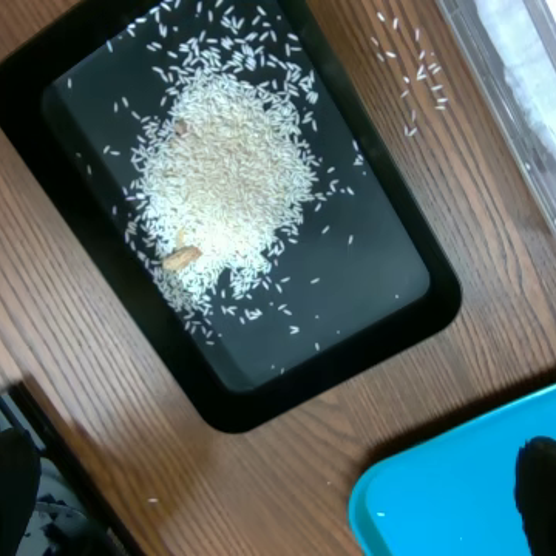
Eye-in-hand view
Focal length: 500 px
**Question:** left or right for the black tray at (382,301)
Answer in a sentence.
**Answer:** To bring the tool in line with the black tray, nudge it right.

**Question:** How much further along its pointing direction must the tool tip go to reach the level of the black tray? Answer in a sentence.
**Answer:** The black tray lies ahead of the gripper tips, along the gripper axis, by 23 cm.

